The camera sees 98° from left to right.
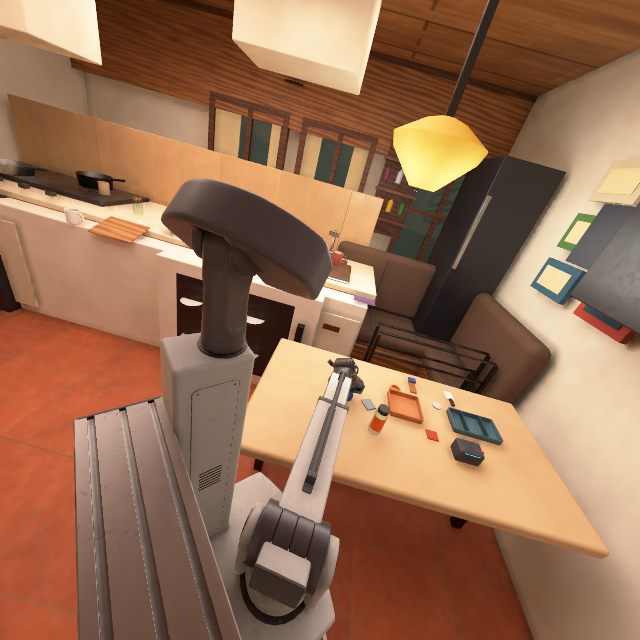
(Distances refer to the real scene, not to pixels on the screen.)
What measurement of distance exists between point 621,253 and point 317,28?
69.27 inches

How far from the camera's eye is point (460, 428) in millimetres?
1243

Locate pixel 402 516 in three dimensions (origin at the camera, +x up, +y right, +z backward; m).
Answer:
(-1.129, 0.474, -1.572)

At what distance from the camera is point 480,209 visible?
198.5 centimetres

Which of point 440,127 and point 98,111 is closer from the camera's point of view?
point 440,127

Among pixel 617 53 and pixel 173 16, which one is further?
pixel 173 16

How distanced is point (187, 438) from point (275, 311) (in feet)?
4.785

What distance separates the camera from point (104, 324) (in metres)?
2.229

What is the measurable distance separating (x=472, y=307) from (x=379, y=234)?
152.8 cm

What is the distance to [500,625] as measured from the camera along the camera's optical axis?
1.258 m

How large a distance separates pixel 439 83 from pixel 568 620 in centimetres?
371.9

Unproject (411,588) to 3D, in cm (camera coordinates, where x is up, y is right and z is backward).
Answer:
(-127.2, 43.4, -129.6)

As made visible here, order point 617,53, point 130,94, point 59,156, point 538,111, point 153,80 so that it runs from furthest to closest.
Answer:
1. point 130,94
2. point 153,80
3. point 59,156
4. point 538,111
5. point 617,53

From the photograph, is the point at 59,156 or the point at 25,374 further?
the point at 59,156

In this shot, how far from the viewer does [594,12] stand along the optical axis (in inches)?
55.58

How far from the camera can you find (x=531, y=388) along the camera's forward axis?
164.8cm

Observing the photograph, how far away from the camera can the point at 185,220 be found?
291 millimetres

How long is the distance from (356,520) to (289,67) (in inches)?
104.08

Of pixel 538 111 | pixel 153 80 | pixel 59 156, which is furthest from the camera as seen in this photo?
pixel 153 80

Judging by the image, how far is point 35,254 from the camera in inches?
79.28

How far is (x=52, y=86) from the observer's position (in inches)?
109.00

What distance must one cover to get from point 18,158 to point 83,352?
2250mm

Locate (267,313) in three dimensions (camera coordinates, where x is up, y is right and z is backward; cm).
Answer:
(4.4, -35.6, -185.3)
